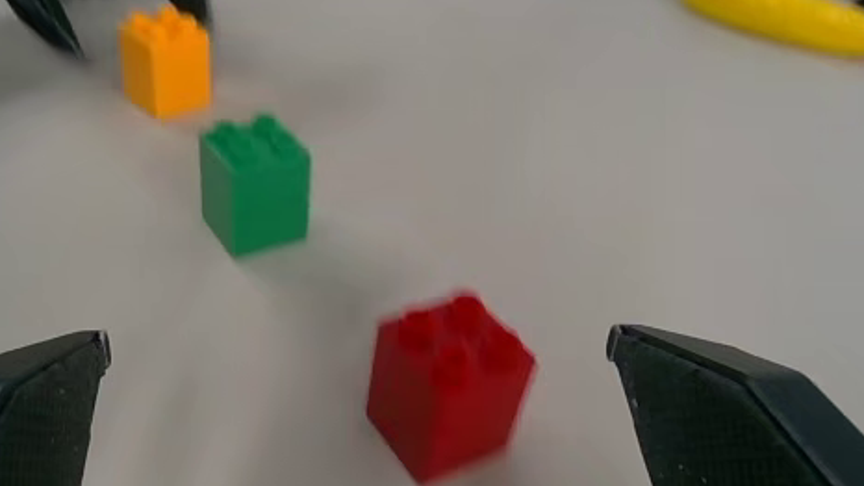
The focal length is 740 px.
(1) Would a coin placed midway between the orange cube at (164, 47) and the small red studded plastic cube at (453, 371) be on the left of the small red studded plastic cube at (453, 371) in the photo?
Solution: yes
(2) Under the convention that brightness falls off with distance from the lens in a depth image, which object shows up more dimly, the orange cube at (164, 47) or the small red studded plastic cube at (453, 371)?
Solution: the orange cube
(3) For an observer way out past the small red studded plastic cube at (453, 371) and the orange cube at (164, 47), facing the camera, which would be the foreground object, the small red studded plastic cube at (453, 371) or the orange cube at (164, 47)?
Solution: the orange cube
